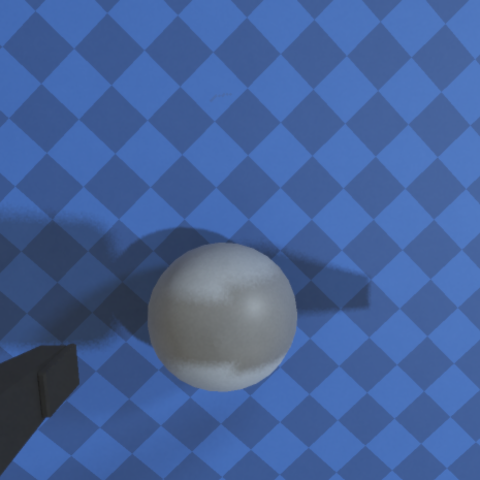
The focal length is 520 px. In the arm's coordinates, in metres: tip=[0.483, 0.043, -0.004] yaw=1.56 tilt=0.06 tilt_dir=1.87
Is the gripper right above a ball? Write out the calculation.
Ball: at (222, 317)
Spot straight below the gripper: (289, 335)
Offset right in the picture ≈ -0.018 m
Offset up in the picture ≈ 0.010 m
Picture right, in the arm's axes = (cos(yaw), sin(yaw)) = (cos(1.56), sin(1.56)) = (0.011, 1.000)
Picture up, in the arm's axes = (-sin(yaw), cos(yaw)) = (-1.000, 0.011)
Move = offset right × picture right + offset up × picture up = -0.018 × (0.011, 1.000) + 0.010 × (-1.000, 0.011) = (-0.010, -0.018) m
Goal = tip + move = (0.483, 0.043) + (-0.010, -0.018) = (0.473, 0.025) m
Length of the move = √((-0.010)² + (-0.018)²) = 0.021 m
Lined up (within 0.02 m)? 0.021 ≥ 0.02, so no
